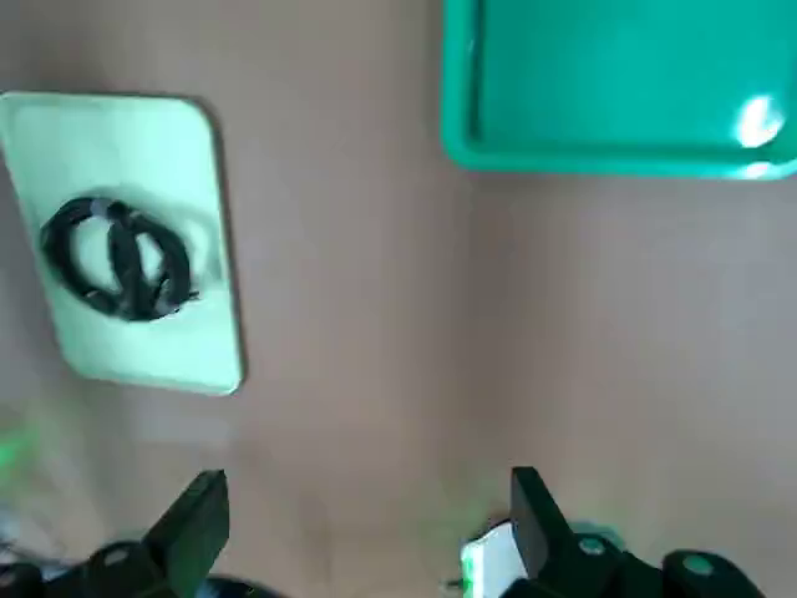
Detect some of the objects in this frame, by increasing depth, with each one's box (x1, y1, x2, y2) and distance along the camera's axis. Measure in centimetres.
1. green plastic tray: [441, 0, 797, 178]; 43.8 cm
2. light green tray: [0, 92, 242, 395]; 55.2 cm
3. black coiled cable: [41, 197, 194, 321]; 61.7 cm

